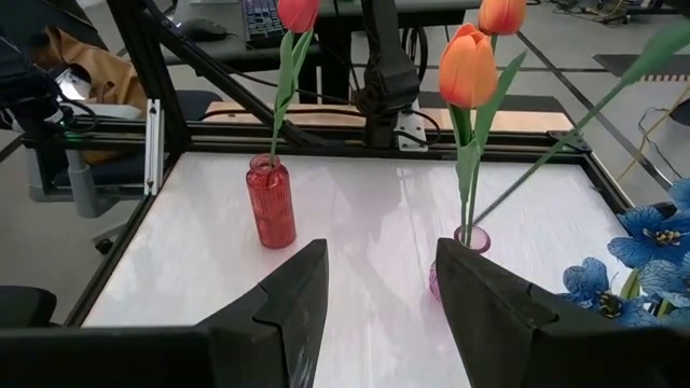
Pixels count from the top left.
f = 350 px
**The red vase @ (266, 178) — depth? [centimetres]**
About 41.1 cm from the camera.

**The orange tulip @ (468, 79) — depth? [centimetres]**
About 19.5 cm from the camera.

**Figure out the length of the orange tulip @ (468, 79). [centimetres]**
4.6 cm or so.

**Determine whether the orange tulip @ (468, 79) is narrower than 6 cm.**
Yes

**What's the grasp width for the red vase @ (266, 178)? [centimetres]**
Best guess: 4.9 cm.

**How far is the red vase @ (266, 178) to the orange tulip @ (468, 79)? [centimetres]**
Roughly 27.5 cm in a straight line.

